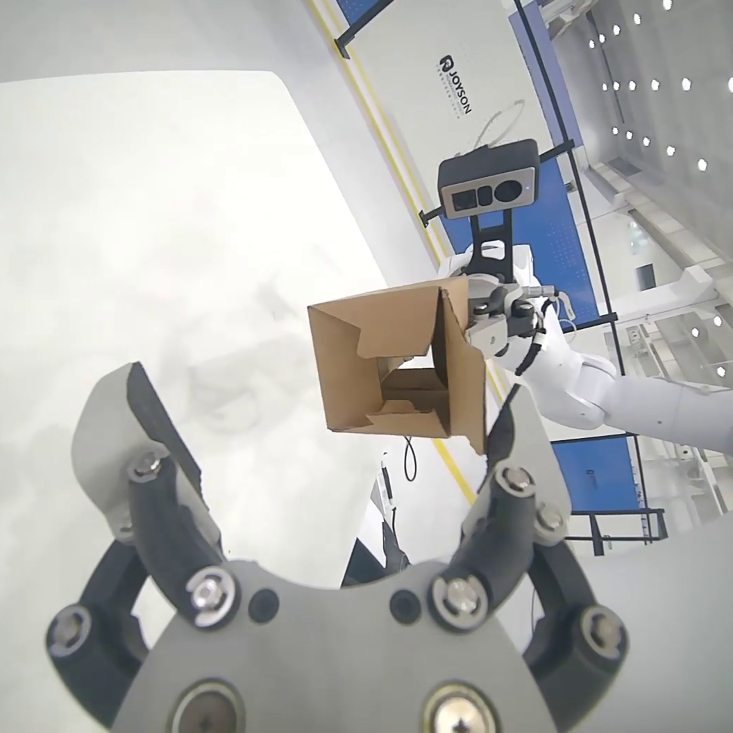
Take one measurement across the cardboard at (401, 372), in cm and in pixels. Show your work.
True span ≈ 8.2 cm
Edge pixels: (388, 289), (412, 436)
Span in pixels = √((412 − 388)² + (436 − 289)²) = 149 px
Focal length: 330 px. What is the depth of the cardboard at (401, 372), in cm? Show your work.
Depth = focal length × true span ÷ span in pixels = 330 × 8.2 ÷ 149 = 18.2 cm
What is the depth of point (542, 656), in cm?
6.1
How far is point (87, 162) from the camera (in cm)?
27.3
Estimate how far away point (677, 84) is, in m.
3.406
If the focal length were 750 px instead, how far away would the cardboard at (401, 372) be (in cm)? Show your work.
Depth = focal length × true span ÷ span in pixels = 750 × 8.2 ÷ 149 = 41.3 cm
